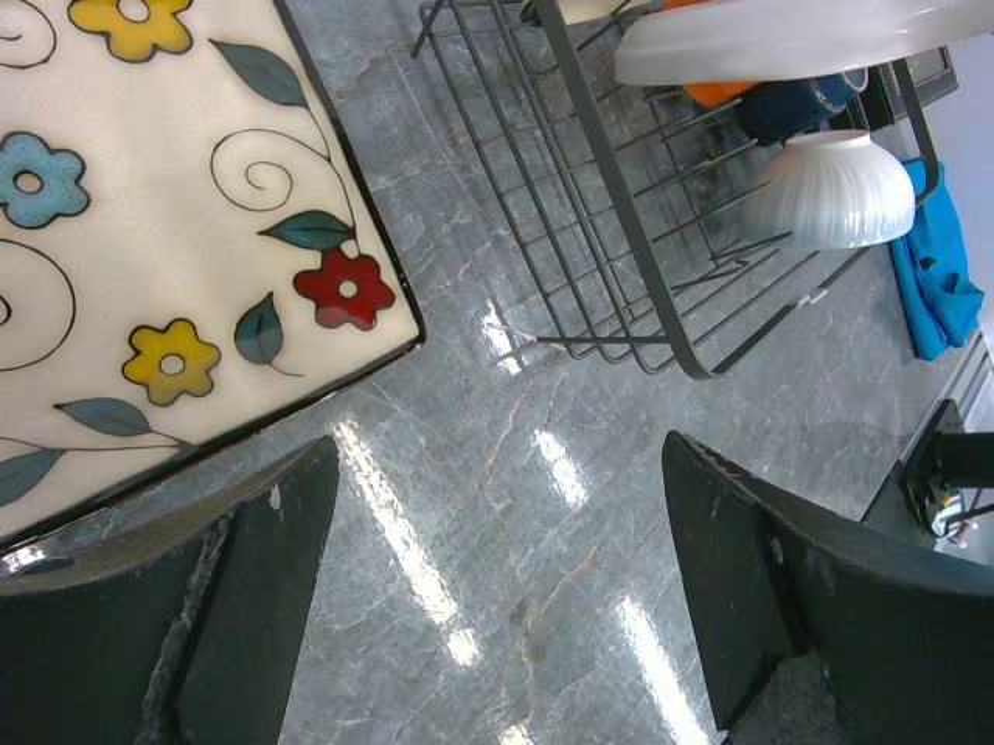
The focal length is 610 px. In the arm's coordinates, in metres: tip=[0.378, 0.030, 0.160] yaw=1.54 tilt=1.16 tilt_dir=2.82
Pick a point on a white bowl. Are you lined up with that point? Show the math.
White bowl: at (836, 193)
Where the gripper would land if lowered straight down: (315, 470)
Error right in the image ≈ 0.305 m
Error up in the image ≈ 0.183 m
Image right, in the arm's axes = (cos(yaw), sin(yaw)) = (cos(1.54), sin(1.54)) = (0.031, 1.000)
Image up, in the arm's axes = (-sin(yaw), cos(yaw)) = (-1.000, 0.031)
Move = error right · image right + error up · image up = 0.305 · (0.031, 1.000) + 0.183 · (-1.000, 0.031) = (-0.174, 0.311) m
Target = tip + move = (0.378, 0.030) + (-0.174, 0.311) = (0.204, 0.341) m
Distance to move = √((-0.174)² + 0.311²) = 0.356 m
Lined up (within 0.02 m)? 0.356 ≥ 0.02, so no
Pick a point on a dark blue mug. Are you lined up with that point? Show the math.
Dark blue mug: at (774, 112)
Where the gripper would land if lowered straight down: (315, 470)
Error right in the image ≈ 0.329 m
Error up in the image ≈ 0.281 m
Image right, in the arm's axes = (cos(yaw), sin(yaw)) = (cos(1.54), sin(1.54)) = (0.031, 1.000)
Image up, in the arm's axes = (-sin(yaw), cos(yaw)) = (-1.000, 0.031)
Move = error right · image right + error up · image up = 0.329 · (0.031, 1.000) + 0.281 · (-1.000, 0.031) = (-0.271, 0.338) m
Target = tip + move = (0.378, 0.030) + (-0.271, 0.338) = (0.107, 0.368) m
Distance to move = √((-0.271)² + 0.338²) = 0.433 m
Lined up (within 0.02 m)? 0.433 ≥ 0.02, so no
